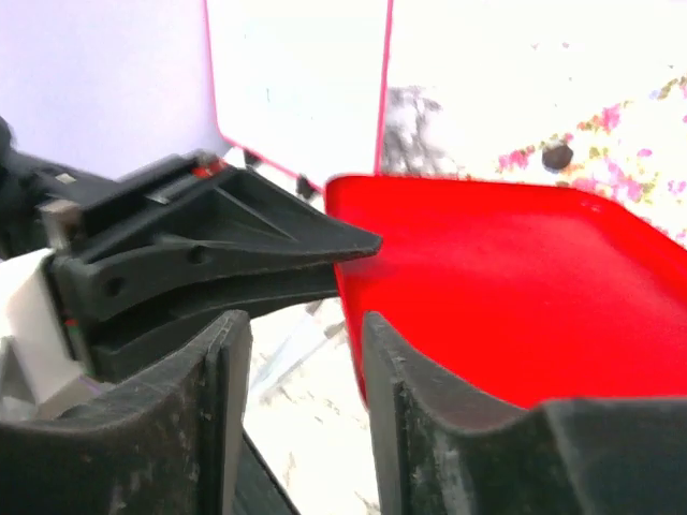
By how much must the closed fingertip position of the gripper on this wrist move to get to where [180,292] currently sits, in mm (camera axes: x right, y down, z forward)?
(-56, -5, 45)

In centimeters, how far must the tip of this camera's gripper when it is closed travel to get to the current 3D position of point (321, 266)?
6.6

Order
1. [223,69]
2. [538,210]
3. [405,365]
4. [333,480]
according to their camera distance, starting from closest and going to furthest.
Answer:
[405,365] < [538,210] < [333,480] < [223,69]

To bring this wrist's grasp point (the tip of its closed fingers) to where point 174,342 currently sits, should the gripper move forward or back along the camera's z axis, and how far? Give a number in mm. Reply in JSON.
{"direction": "forward", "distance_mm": 43}

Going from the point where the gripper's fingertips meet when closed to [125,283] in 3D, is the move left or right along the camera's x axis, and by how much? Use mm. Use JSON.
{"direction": "left", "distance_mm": 67}

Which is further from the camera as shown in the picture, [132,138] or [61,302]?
[132,138]

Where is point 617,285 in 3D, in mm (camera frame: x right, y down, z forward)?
(141, 15, 245)

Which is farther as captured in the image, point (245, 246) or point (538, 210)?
point (538, 210)

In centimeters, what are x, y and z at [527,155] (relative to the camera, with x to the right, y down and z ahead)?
(21.2, -11.8, 54.8)

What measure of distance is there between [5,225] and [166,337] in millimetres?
97

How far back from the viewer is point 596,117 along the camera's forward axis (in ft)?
1.722

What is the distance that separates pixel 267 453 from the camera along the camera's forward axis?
0.534 metres

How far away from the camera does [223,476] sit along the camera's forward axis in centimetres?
10.2

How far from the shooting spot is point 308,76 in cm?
59.6

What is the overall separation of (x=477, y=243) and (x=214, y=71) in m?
0.691

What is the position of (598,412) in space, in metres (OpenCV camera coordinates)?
(0.018, 0.011, 0.034)

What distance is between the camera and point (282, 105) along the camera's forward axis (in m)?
0.662

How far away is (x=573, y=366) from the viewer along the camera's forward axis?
191mm

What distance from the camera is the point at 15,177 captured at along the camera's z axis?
0.204 m

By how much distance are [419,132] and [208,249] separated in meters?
0.524

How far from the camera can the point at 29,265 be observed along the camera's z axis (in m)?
0.161

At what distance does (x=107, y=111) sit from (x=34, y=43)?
0.130 metres

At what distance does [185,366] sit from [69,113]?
0.752 metres

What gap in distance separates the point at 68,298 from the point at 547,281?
21.4 centimetres

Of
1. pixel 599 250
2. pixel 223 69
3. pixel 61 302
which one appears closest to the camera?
pixel 61 302

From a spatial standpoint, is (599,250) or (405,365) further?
(599,250)

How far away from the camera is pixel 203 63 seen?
783 millimetres
